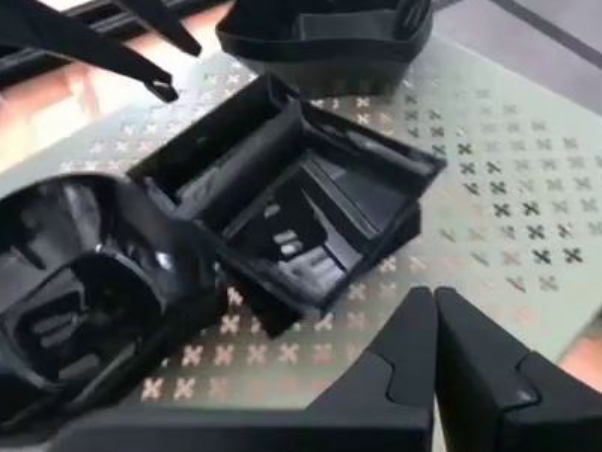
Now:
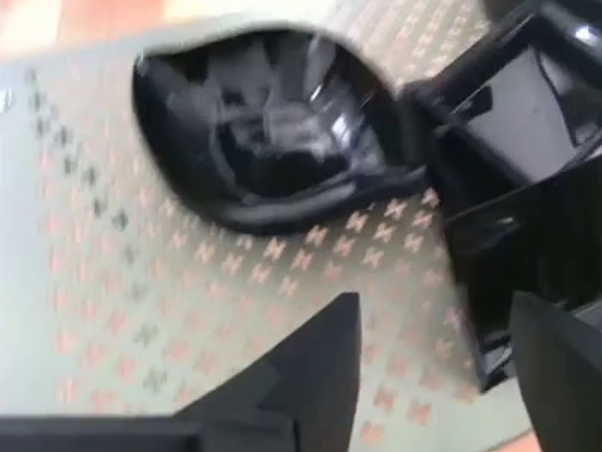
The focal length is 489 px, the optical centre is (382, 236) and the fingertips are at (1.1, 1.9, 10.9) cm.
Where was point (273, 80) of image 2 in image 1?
[44, 251]
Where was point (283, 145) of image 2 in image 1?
[83, 312]
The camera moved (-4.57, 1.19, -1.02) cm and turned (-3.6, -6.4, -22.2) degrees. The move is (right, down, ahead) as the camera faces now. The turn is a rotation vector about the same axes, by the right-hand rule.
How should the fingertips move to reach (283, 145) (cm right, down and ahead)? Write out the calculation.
Same point in image 1: (83, 312)
Lens distortion: small
With the camera's turn undone = (83, 312) rotated by (3.6, 6.4, 22.2) degrees = (152, 177)
Parallax in x = 152 - 283 = -131 px
Pixels from centre = 152 - 382 = -230 px
Depth = (focal length × move right - pixels from centre × move ahead) / parallax = (489 × (-4.57) - (-230) × (-1.02)) / (-131) = (-2234.73 - 234.6) / (-131) = -2469.33 / (-131) = 18.8 cm
Right of the camera = (x - centre x) × depth / focal length = (283 - 382) × 18.8 / 489 = -3.8 cm
Down from the camera = (y - centre y) × depth / focal length = (145 - 236) × 18.8 / 489 = -3.5 cm
Offset = (right, down, depth) - fingertips = (-3.8, -3.5, 18.8) - (1.1, 1.9, 10.9) = (-4.9, -5.4, 7.9) cm
Between the fingers? no
